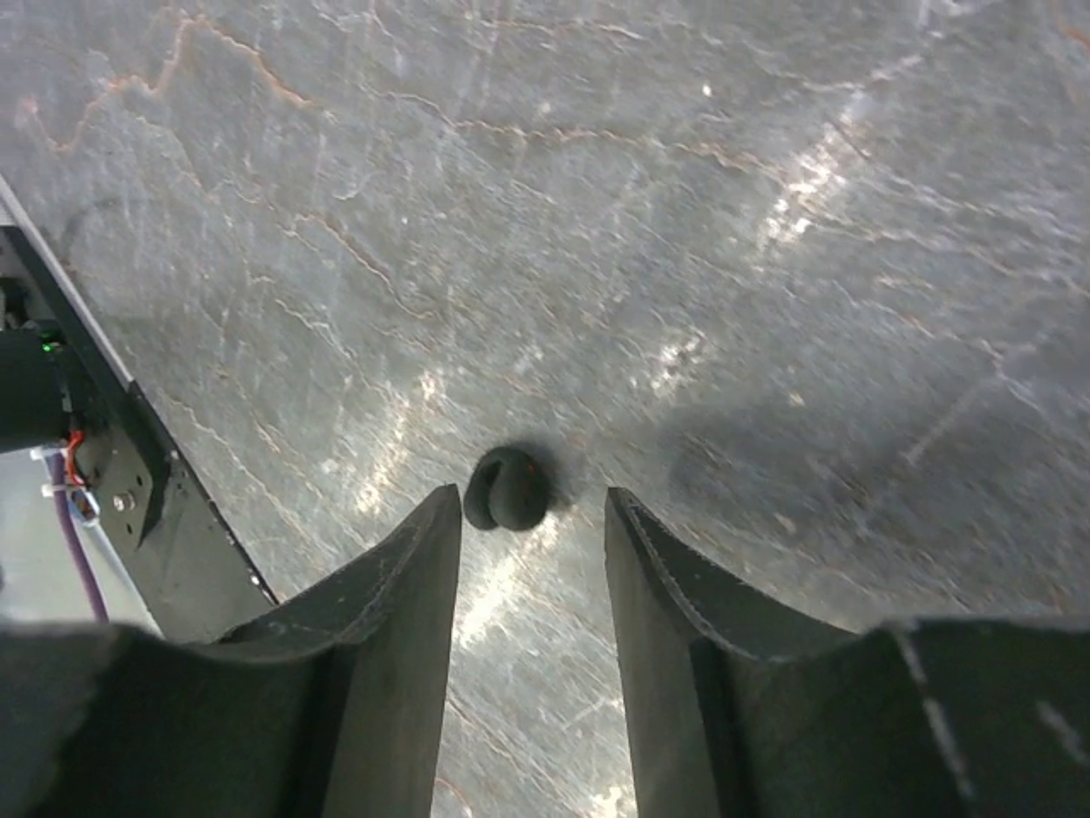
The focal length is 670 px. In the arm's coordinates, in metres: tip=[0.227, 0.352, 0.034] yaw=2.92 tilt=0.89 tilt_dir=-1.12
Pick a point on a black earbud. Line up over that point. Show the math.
Black earbud: pixel (508, 489)
Spot straight below the gripper: (589, 478)
Offset right in the image ≈ -0.017 m
Offset up in the image ≈ -0.004 m
Image right, in the arm's axes = (cos(yaw), sin(yaw)) = (cos(2.92), sin(2.92)) = (-0.976, 0.220)
Image up, in the arm's axes = (-sin(yaw), cos(yaw)) = (-0.220, -0.976)
Move = offset right × image right + offset up × image up = -0.017 × (-0.976, 0.220) + (-0.004) × (-0.220, -0.976) = (0.017, 0.000) m
Goal = tip + move = (0.227, 0.352) + (0.017, 0.000) = (0.244, 0.352) m
Length of the move = √(0.017² + 0.000²) = 0.017 m
Lined up before moving (within 0.02 m)? 0.017 < 0.02, so yes
